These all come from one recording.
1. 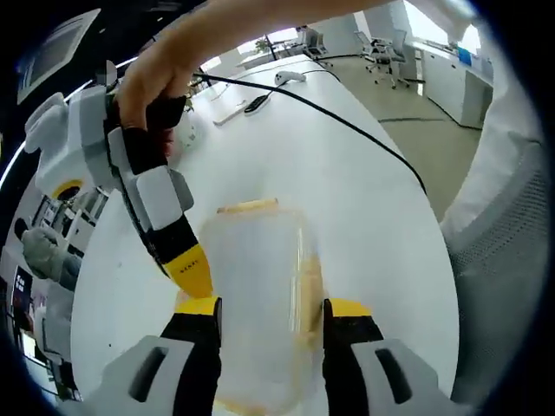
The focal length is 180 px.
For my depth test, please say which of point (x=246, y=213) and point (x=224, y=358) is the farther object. point (x=246, y=213)
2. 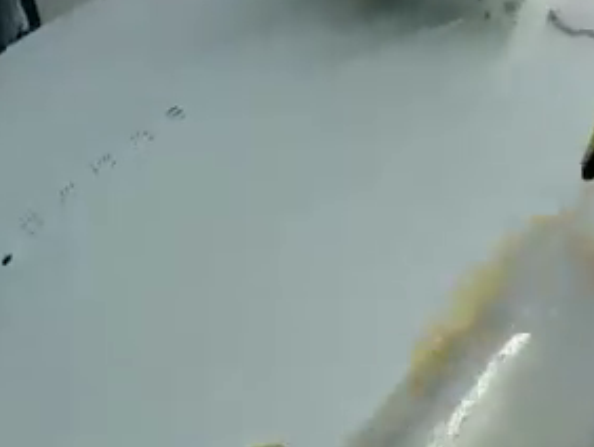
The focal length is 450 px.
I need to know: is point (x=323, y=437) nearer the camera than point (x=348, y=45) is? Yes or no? yes
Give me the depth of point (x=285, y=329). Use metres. 0.264m
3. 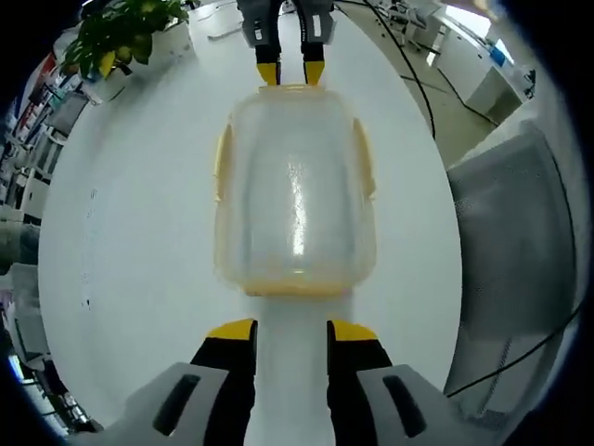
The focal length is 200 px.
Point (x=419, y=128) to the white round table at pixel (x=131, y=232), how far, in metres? 0.448m
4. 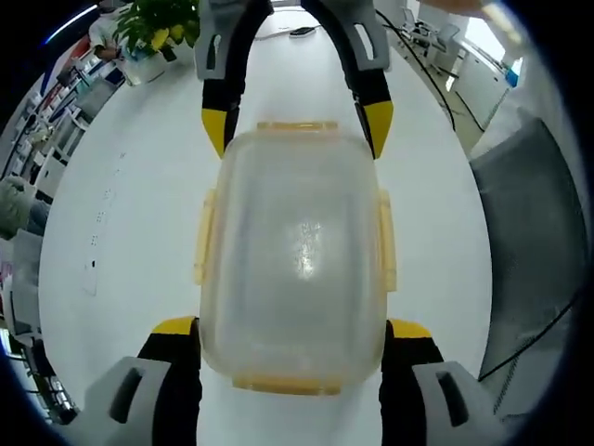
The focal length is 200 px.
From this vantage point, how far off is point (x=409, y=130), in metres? 0.221m
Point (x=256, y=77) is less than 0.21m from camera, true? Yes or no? no
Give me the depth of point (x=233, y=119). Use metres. 0.118m
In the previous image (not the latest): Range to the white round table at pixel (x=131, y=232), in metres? 0.207m
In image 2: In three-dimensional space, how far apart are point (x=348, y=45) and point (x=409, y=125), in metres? 0.165m
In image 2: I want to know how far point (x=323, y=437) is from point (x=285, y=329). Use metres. 0.069m
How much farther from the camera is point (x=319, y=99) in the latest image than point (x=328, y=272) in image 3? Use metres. 0.059m
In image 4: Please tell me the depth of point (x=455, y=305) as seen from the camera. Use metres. 0.150m
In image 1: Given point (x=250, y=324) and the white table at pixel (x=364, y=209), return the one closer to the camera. point (x=250, y=324)
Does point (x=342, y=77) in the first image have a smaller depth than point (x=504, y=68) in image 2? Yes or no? no
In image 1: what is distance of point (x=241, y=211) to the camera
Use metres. 0.273m
